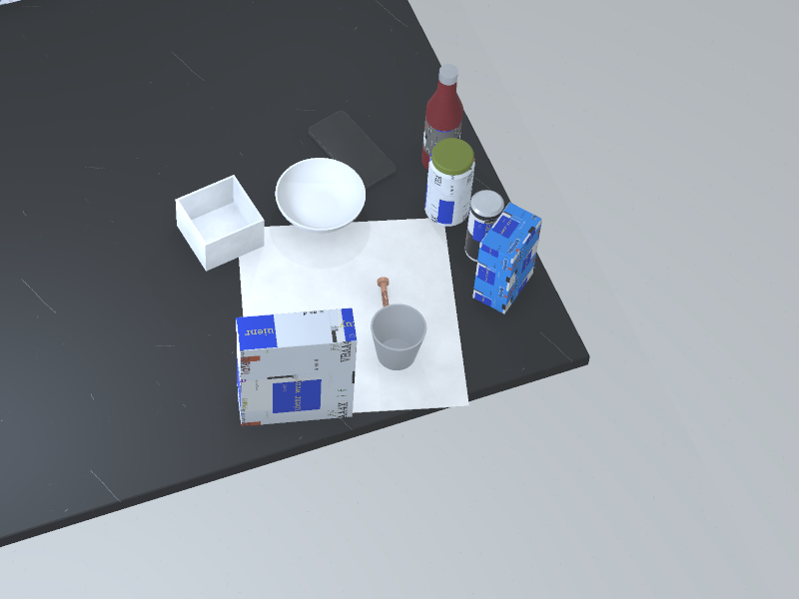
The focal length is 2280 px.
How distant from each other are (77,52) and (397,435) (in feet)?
3.259

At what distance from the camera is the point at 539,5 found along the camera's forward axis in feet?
16.416

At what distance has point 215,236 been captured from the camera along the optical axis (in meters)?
3.699

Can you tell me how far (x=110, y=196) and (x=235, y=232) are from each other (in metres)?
0.252

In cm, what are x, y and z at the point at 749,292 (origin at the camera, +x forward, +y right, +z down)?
(460.0, 70.8, -1.5)

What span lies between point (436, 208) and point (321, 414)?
0.420 m

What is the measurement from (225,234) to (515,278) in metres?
0.485

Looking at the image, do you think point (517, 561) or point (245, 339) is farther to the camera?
point (517, 561)

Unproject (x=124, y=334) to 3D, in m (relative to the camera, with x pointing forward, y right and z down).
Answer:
(3.589, -0.434, 0.056)

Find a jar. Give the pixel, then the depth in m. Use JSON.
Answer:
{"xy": [449, 182], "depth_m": 3.631}

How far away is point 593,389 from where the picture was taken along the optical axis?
4451mm

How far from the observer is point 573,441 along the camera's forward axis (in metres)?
4.382

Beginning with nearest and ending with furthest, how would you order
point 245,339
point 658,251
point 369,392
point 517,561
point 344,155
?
point 245,339 < point 369,392 < point 344,155 < point 517,561 < point 658,251

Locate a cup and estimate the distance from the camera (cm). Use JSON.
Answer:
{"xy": [398, 334], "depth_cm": 359.9}

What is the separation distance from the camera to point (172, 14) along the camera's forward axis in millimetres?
3965

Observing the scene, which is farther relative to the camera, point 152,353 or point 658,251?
point 658,251

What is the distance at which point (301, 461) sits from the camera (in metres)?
4.328

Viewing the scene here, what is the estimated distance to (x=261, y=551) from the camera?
13.834ft

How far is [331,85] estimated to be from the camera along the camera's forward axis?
3.893m
